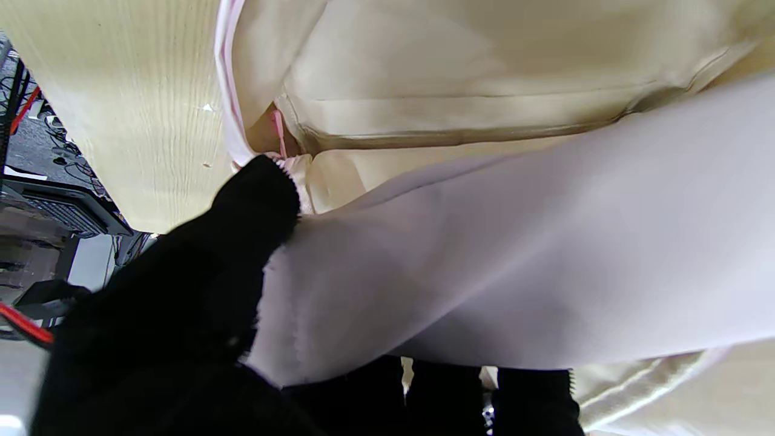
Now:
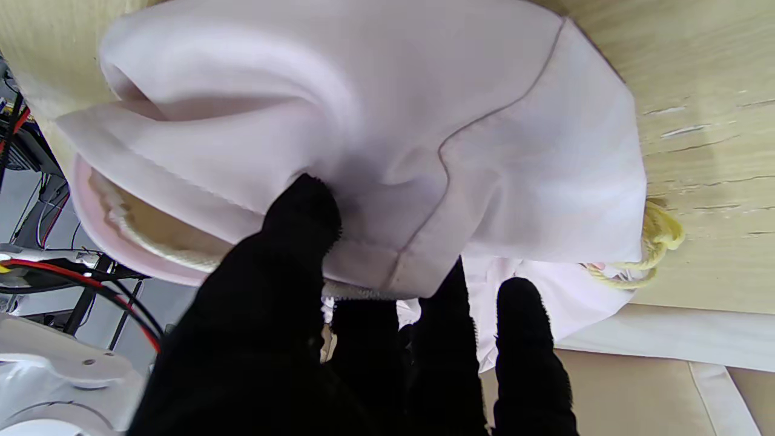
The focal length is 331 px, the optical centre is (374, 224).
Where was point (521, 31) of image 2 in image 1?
out of view
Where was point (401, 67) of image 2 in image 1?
out of view
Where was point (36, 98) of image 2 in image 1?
[70, 112]
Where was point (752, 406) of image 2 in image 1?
out of view
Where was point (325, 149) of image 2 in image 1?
out of view
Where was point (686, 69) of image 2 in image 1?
out of view
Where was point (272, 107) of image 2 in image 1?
out of view
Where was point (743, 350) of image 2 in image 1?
out of view
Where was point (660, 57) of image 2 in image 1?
out of view
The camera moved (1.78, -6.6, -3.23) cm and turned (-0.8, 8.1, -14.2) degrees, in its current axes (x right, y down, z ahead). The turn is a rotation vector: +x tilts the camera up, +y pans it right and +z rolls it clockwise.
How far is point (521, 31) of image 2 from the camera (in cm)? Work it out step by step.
Match in image 1: out of view, so can't triangulate
Estimated depth ~ 10.9 cm
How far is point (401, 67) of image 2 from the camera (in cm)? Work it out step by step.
Match in image 1: out of view, so can't triangulate
Estimated depth ~ 11.0 cm
